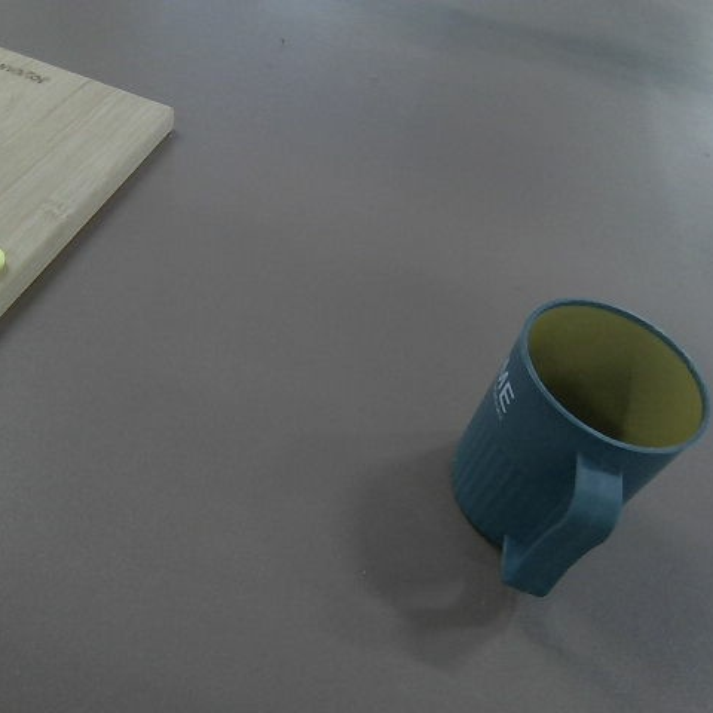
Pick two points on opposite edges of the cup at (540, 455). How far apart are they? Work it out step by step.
Real size ≈ 12.0 cm
Opposite edges: (475, 526), (657, 330)
Apparent size = √((657 − 475)² + (526 − 330)²) = 267 px
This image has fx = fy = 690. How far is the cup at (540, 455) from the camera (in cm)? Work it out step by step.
Distance = focal length × real size / apparent size = 690 × 12.0 / 267 = 31.0 cm
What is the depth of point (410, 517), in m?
0.325
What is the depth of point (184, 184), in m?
0.460
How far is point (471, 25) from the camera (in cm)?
76.8
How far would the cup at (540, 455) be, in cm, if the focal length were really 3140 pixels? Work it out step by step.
Distance = focal length × real size / apparent size = 3140 × 12.0 / 267 = 141.1 cm
